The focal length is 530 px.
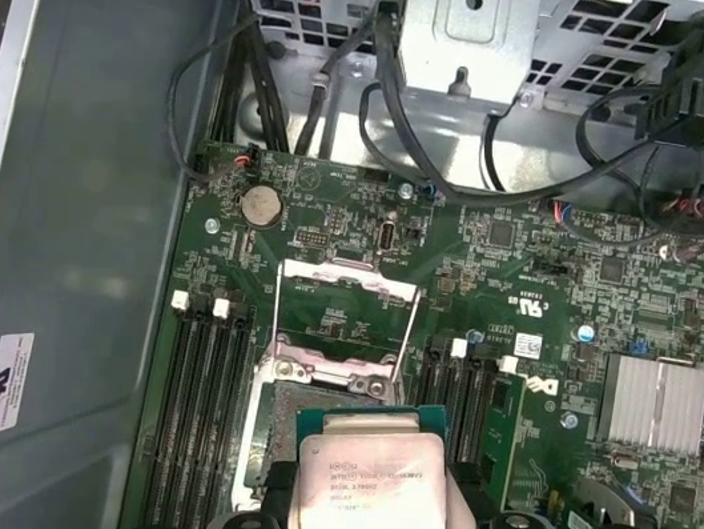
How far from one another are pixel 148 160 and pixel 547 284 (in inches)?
7.83

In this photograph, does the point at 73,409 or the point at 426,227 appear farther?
the point at 426,227

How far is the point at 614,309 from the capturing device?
0.267 m

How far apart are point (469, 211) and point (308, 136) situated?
95mm

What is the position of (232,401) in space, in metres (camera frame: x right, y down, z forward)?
(-0.060, 0.068, 0.261)

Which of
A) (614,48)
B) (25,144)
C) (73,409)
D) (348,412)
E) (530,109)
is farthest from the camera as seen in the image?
(530,109)

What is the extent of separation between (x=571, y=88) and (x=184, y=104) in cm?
20.0

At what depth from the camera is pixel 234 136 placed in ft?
0.956

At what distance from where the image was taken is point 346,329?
0.266 m

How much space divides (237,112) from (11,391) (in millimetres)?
187

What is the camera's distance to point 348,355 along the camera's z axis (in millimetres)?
264

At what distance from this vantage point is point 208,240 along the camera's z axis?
27.0cm

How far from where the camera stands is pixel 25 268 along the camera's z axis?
15.3 cm

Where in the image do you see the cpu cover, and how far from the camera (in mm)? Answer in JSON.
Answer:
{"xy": [348, 309], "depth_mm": 267}

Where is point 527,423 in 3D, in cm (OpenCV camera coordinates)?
(8.7, 7.9, 26.2)

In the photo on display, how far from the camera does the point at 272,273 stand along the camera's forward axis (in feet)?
0.880

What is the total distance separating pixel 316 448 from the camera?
0.506 ft

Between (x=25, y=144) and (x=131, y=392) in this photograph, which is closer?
(x=25, y=144)
